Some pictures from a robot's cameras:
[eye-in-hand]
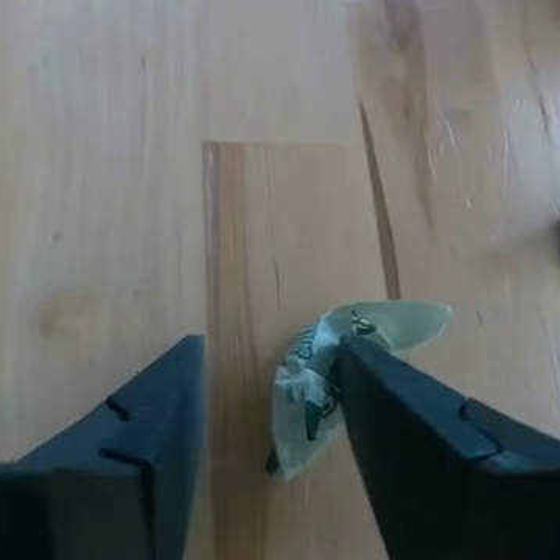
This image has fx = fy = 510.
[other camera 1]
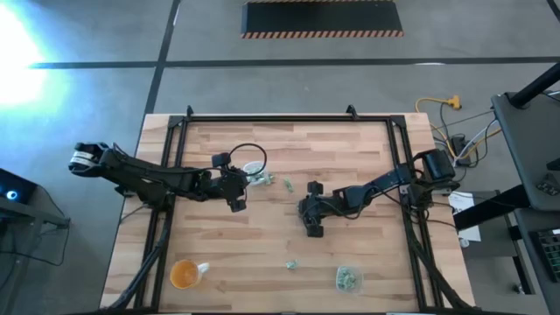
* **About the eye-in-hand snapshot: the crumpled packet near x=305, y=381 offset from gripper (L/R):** Right 0.3cm.
